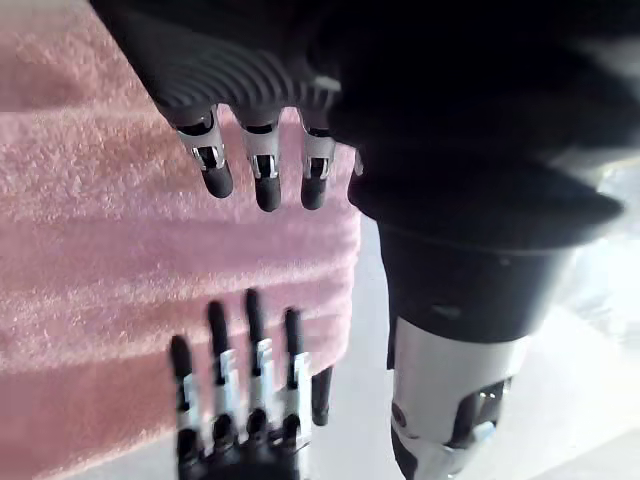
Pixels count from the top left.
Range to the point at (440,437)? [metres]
0.111 metres
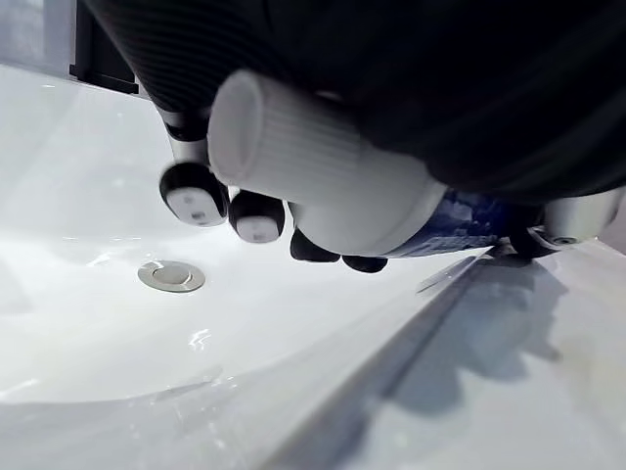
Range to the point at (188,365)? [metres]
0.151 metres
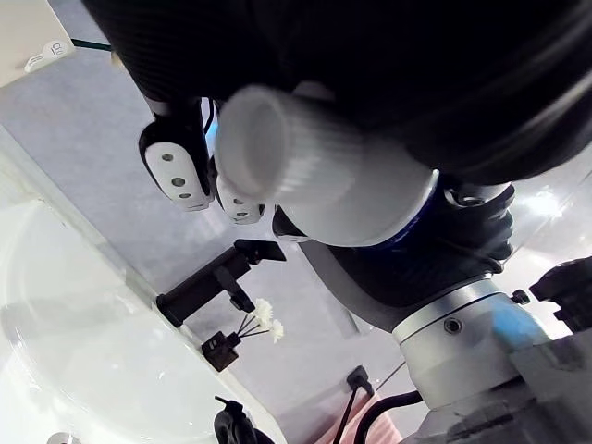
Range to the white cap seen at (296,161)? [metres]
0.054 metres
